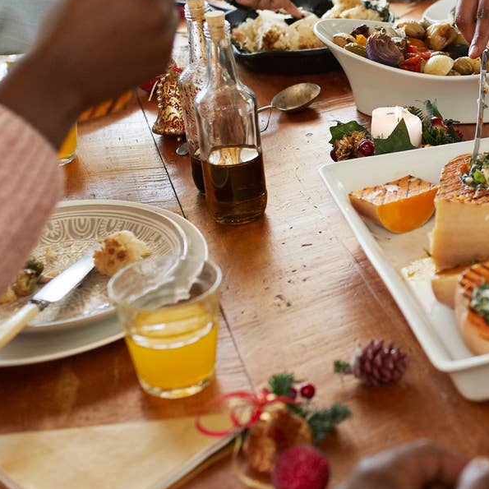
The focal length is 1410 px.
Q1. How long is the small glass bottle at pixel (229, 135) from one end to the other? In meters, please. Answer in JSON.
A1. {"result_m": 0.18}

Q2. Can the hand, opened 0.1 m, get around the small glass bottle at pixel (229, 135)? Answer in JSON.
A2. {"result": true}

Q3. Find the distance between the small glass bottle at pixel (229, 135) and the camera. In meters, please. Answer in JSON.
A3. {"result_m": 1.26}

